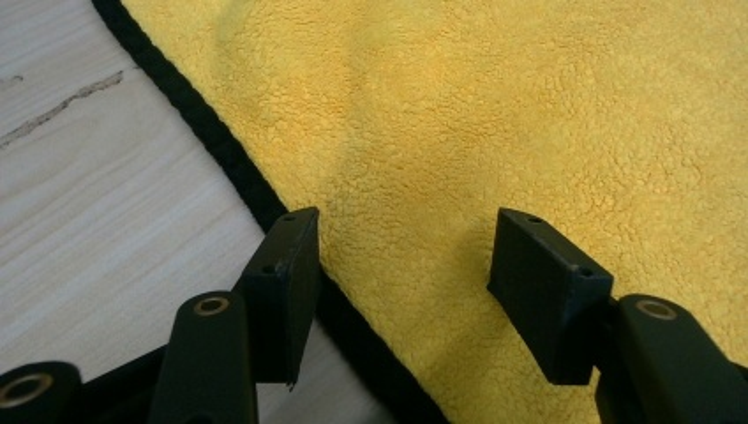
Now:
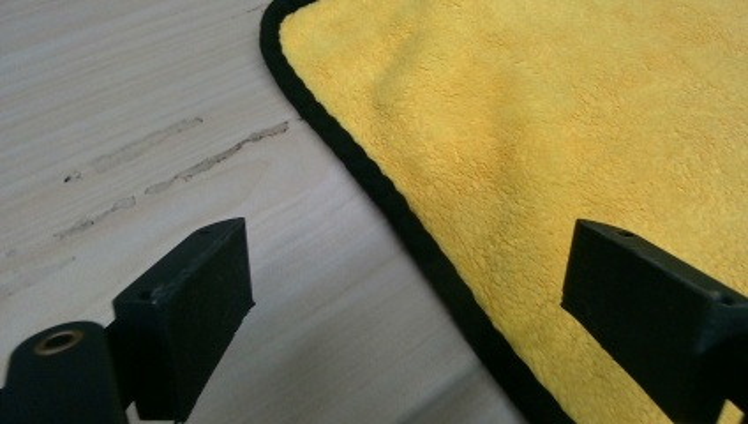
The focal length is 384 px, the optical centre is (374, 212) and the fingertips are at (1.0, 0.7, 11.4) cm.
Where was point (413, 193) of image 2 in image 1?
[251, 138]
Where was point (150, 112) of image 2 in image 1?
out of view
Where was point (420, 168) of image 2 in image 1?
[260, 109]
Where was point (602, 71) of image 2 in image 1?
out of view
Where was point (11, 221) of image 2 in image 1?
out of view
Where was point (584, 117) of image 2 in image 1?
[453, 34]
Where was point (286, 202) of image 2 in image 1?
[116, 161]
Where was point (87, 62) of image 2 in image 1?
out of view
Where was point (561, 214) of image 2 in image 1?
[414, 145]
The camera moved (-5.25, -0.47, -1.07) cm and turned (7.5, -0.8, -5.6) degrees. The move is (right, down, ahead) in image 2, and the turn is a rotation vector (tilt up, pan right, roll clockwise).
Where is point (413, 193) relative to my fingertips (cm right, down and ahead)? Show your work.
Same point in image 1: (251, 138)
Lens distortion: small
Corrected for the turn = (251, 138) rotated by (-7.5, 0.8, 5.6) degrees = (264, 178)
Parallax in x = 264 − 413 = -149 px
Pixels from centre = 264 − 374 = -110 px
Depth = (focal length × move right − pixels from centre × move ahead) / parallax = (384 × (-5.25) − (-110) × (-1.07)) / (-149) = (-2016 − 117.7) / (-149) = -2133.7 / (-149) = 14.3 cm
Right of the camera = (x − centre x) × depth / focal length = (413 − 374) × 14.3 / 384 = 1.5 cm
Down from the camera = (y − centre y) × depth / focal length = (193 − 212) × 14.3 / 384 = -0.7 cm
From the fingertips = (right, down, depth) − fingertips = (1.5, -0.7, 14.3) − (1.0, 0.7, 11.4) = (0.5, -1.4, 2.9) cm
Is that point where the fingertips would close? no
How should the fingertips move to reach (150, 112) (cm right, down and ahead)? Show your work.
Same point in image 1: out of view, so can't triangulate
Estimated depth ≈ 16.5 cm
Right of the camera = (x − centre x) × depth / focal length = (150 − 374) × 16.5 / 384 = -9.6 cm
Down from the camera = (y − centre y) × depth / focal length = (112 − 212) × 16.5 / 384 = -4.3 cm
From the fingertips = (right, down, depth) − fingertips = (-9.6, -4.3, 16.5) − (1.0, 0.7, 11.4) = (-10.6, -5.0, 5.1) cm
Is that point where the fingertips would close? no
